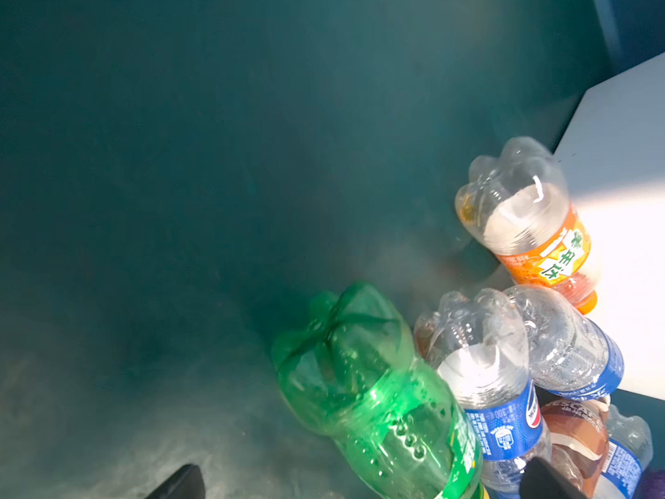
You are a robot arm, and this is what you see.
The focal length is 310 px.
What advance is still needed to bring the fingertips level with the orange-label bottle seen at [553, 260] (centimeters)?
about 12 cm
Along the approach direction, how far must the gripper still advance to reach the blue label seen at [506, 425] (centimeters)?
about 6 cm
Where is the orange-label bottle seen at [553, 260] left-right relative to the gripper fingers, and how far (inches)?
5 in right
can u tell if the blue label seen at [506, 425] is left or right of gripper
right
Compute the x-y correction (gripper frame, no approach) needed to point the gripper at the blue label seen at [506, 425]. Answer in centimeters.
8 cm right / 6 cm down
